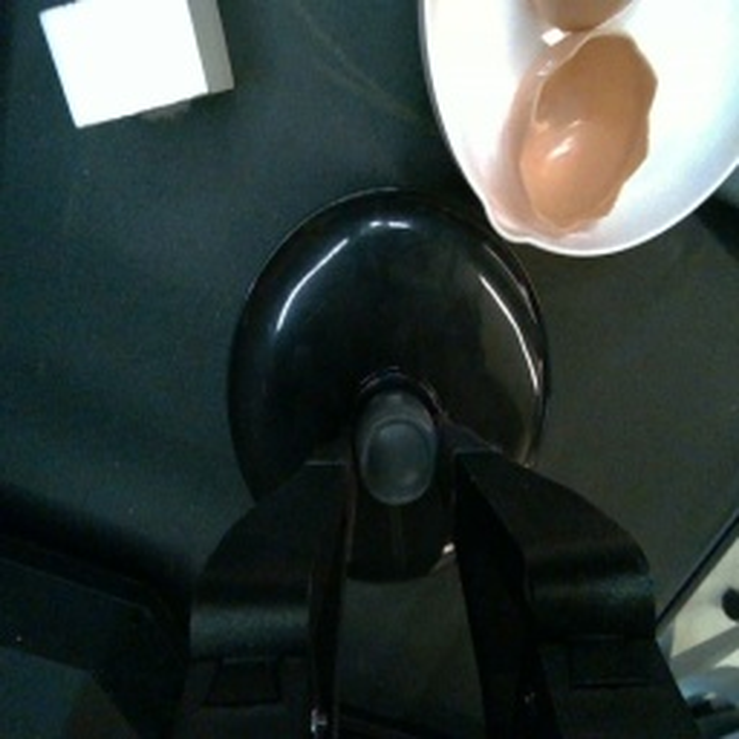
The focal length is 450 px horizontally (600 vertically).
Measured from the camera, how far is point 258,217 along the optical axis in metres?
0.176

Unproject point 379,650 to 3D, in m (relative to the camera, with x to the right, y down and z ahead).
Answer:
(0.005, 0.117, 0.252)

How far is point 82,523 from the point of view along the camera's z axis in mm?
210

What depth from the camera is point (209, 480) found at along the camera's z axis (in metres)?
0.210

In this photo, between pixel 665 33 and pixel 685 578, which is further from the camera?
pixel 685 578

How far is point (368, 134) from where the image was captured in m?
0.168

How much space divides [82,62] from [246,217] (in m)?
0.065

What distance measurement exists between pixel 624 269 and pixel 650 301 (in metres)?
0.018

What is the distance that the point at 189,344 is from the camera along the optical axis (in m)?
0.189

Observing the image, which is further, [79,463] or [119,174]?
[79,463]

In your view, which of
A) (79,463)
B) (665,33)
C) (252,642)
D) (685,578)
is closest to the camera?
(252,642)

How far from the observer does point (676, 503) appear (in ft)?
0.776

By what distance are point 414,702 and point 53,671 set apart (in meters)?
0.189

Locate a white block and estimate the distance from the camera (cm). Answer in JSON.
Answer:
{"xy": [128, 53], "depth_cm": 12.0}

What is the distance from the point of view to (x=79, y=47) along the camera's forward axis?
11.8cm

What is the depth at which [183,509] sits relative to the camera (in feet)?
0.703

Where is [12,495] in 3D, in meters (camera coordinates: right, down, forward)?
(-0.162, 0.041, 0.202)

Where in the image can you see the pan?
(477, 105)

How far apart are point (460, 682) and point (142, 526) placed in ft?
0.624

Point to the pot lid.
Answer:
(347,318)
